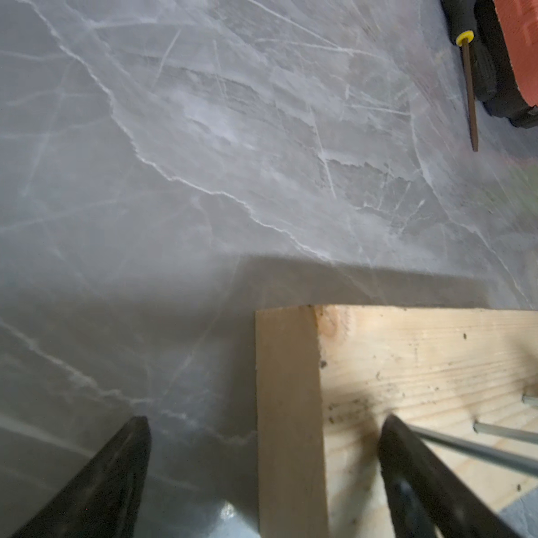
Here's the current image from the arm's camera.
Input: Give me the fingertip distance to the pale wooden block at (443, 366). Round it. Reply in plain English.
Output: Around 8 centimetres, I'd say.
